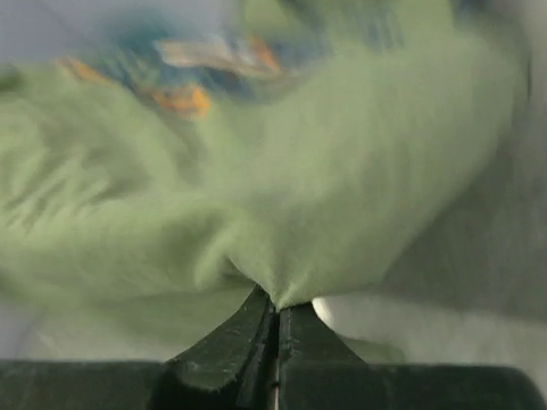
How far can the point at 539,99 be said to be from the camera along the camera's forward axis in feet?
1.34

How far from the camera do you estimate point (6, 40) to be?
778 mm

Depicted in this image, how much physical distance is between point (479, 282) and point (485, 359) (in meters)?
0.07

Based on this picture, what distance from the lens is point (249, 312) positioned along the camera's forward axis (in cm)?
10.5

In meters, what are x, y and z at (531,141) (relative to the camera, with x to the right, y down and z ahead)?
(0.237, -0.059, 0.400)

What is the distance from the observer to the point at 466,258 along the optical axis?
0.40 m

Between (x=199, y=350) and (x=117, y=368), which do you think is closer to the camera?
(x=117, y=368)

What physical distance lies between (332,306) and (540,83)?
0.968 feet

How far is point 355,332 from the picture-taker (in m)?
0.43

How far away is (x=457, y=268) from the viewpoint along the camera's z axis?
398mm

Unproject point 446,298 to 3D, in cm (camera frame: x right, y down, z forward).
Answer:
(15.8, 8.5, 39.6)

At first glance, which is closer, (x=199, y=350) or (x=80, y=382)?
(x=80, y=382)

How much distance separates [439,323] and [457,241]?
0.255 feet

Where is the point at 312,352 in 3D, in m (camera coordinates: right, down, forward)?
(0.007, 0.027, 0.080)

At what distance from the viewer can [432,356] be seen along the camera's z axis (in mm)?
385

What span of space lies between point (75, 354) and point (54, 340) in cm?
6.8

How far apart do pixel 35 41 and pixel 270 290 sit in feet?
2.84

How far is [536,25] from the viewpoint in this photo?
43.4cm

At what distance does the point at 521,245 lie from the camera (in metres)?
0.37

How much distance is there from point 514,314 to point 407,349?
98mm
